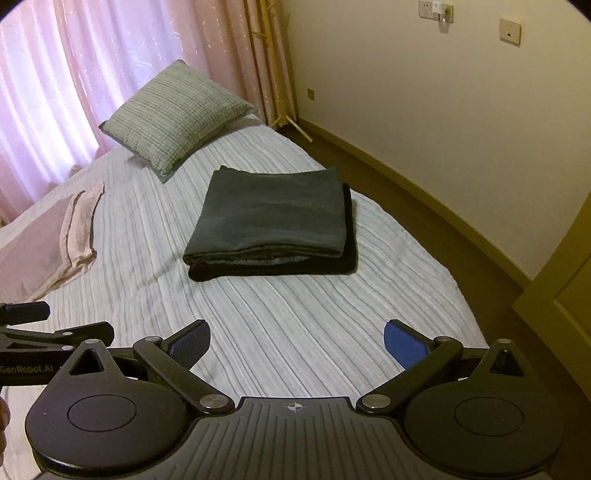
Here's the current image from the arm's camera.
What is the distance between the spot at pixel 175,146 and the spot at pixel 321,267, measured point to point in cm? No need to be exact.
59 cm
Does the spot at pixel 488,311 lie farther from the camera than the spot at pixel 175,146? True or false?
true
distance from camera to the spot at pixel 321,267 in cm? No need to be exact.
50 cm
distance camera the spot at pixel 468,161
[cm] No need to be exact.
100 cm
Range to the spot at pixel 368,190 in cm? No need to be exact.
151 cm
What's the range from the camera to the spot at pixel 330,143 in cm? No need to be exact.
184 cm
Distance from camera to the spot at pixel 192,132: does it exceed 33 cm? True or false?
true
